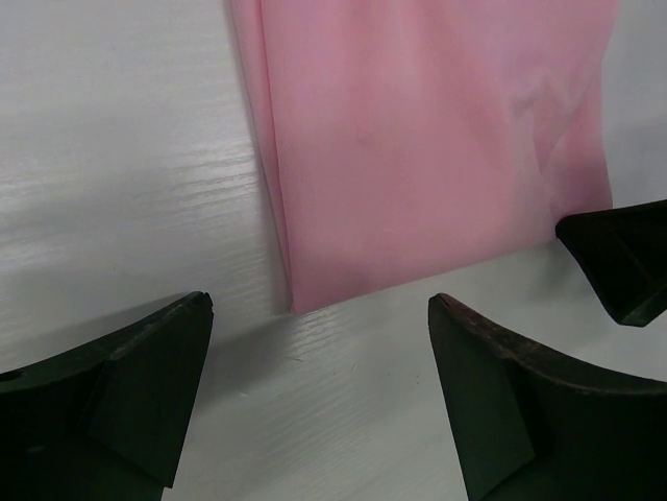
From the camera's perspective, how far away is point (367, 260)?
18.3 cm

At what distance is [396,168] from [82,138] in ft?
0.40

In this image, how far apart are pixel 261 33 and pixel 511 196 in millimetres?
147

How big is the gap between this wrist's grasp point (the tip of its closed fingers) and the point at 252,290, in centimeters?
3.0

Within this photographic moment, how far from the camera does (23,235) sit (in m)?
0.12

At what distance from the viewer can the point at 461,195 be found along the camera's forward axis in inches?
7.95

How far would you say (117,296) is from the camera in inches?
5.43

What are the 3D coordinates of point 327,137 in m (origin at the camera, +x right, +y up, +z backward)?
(-0.004, 0.049, -0.168)

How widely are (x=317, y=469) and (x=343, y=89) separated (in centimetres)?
16.5

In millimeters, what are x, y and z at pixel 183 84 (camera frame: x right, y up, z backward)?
(-54, 61, -143)

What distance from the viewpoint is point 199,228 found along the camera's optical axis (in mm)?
149

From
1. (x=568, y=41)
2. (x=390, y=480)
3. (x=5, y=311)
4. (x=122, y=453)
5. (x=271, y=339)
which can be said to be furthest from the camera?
(x=568, y=41)

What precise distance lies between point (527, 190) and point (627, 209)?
0.05 m

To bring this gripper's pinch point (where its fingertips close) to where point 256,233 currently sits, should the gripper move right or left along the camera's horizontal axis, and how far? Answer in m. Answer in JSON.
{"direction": "left", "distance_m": 0.025}

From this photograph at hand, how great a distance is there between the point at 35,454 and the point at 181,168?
103 mm

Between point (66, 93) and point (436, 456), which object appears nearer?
point (66, 93)

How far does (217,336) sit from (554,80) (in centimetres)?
22.5

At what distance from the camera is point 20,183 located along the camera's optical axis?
123mm

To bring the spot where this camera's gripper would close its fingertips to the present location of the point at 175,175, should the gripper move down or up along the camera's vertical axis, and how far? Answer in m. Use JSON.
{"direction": "up", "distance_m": 0.045}

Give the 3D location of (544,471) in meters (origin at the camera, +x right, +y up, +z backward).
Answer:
(0.036, -0.037, -0.070)

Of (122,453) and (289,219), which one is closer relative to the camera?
(122,453)

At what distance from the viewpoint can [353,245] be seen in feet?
0.59

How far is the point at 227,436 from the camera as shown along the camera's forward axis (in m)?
0.16

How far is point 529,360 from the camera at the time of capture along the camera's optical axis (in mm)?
83

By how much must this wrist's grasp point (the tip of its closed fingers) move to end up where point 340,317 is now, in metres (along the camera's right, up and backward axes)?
(0.008, -0.011, -0.033)

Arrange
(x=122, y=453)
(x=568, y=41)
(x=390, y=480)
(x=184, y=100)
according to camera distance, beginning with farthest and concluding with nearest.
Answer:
(x=568, y=41), (x=390, y=480), (x=184, y=100), (x=122, y=453)

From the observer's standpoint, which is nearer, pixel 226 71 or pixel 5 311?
pixel 5 311
